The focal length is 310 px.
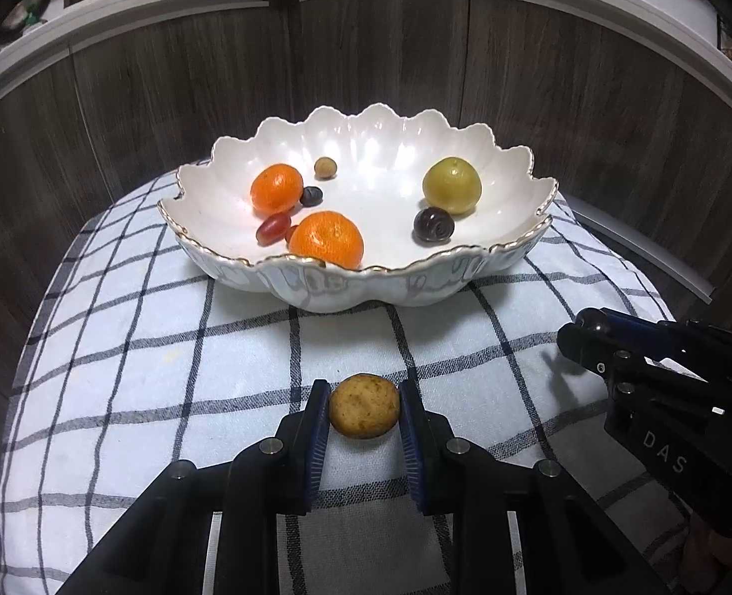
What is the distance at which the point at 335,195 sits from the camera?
0.27 m

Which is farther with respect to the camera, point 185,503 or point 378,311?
point 378,311

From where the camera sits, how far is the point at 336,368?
0.517 feet

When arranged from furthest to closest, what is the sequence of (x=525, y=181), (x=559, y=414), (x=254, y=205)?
(x=254, y=205) → (x=525, y=181) → (x=559, y=414)

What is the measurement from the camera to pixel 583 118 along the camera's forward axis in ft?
1.03

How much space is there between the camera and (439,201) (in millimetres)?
228

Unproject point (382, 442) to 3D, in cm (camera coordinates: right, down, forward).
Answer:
(0.8, 6.6, 12.9)

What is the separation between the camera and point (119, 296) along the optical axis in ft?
0.63

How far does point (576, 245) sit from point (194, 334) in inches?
11.95

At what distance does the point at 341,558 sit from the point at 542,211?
0.678 ft

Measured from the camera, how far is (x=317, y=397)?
0.10 metres

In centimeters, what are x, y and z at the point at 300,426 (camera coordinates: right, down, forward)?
(-2.0, 3.9, 8.7)

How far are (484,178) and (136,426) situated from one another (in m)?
0.32

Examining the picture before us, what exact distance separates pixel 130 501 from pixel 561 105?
61.4cm

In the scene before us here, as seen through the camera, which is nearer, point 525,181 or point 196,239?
point 196,239

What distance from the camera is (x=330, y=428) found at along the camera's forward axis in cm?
13.3

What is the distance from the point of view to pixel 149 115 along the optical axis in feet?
1.11

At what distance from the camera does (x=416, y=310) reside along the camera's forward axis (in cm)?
18.5

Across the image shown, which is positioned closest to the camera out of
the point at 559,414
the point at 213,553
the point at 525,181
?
the point at 213,553

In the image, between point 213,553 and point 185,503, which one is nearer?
point 185,503

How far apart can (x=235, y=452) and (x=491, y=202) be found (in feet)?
0.82

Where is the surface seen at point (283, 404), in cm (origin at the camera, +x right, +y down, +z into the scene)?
(-4.1, 5.3, 14.3)

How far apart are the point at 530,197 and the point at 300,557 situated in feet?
0.81
